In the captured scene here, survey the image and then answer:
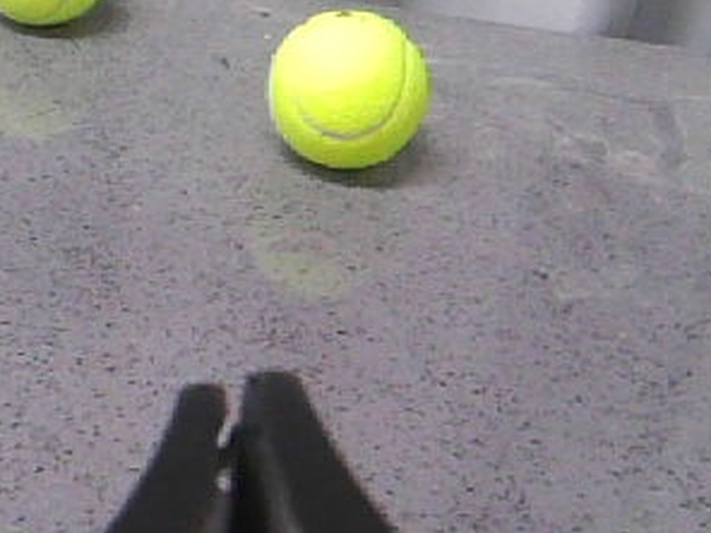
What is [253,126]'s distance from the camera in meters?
0.52

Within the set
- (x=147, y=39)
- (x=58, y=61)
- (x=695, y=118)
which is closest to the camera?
(x=58, y=61)

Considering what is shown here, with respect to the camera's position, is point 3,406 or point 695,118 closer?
point 3,406

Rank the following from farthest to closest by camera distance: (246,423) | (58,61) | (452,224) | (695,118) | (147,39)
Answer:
(695,118), (147,39), (58,61), (452,224), (246,423)

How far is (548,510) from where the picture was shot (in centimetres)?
35.5

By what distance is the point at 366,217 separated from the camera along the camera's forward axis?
473 millimetres

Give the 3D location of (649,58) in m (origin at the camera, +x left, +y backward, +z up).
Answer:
(-0.167, -0.688, 0.119)

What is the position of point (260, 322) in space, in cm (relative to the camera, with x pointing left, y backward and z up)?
(3.2, -40.1, -1.9)

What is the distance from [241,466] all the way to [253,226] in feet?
1.17

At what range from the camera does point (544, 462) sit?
0.37 metres

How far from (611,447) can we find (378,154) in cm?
16.1

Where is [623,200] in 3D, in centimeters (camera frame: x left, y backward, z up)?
(-11.6, -52.9, 2.9)

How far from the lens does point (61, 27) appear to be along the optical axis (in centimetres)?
57.0

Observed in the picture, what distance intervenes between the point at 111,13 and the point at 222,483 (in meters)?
0.54

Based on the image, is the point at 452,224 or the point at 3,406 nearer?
the point at 3,406

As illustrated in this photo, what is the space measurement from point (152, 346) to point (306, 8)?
0.33 metres

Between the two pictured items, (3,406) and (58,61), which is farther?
(58,61)

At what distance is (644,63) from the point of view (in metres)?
0.68

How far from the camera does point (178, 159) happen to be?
1.581ft

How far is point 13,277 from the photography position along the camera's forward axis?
0.39m

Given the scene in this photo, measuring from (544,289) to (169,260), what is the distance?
141 millimetres

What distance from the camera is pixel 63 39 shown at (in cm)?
55.9
